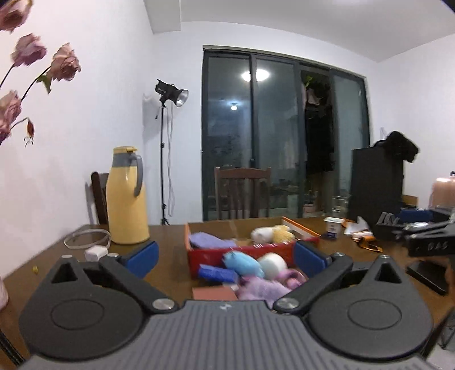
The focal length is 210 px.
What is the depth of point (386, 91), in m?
2.303
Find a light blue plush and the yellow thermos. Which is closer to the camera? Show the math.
Light blue plush: pixel (241, 261), depth ≈ 39.1 cm
Yellow thermos: pixel (126, 196), depth ≈ 60.5 cm
Depths: 39.1 < 60.5
Closer: light blue plush
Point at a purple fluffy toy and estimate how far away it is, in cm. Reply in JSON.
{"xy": [261, 286], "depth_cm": 27.9}
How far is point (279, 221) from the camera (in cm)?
70.9
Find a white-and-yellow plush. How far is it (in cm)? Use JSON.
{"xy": [272, 233], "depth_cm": 62.4}
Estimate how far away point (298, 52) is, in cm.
213.2
